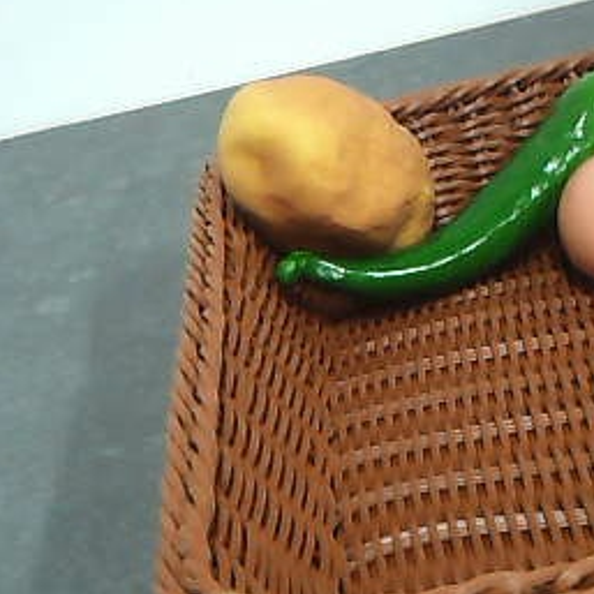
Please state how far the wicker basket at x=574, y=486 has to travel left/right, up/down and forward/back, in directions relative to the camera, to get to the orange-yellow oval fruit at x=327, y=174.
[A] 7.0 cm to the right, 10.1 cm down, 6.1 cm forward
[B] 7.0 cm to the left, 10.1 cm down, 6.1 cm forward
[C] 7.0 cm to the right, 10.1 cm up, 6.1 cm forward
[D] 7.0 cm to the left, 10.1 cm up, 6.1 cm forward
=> [D] 7.0 cm to the left, 10.1 cm up, 6.1 cm forward
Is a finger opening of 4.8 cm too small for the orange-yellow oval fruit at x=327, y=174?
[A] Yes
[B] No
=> [A] Yes
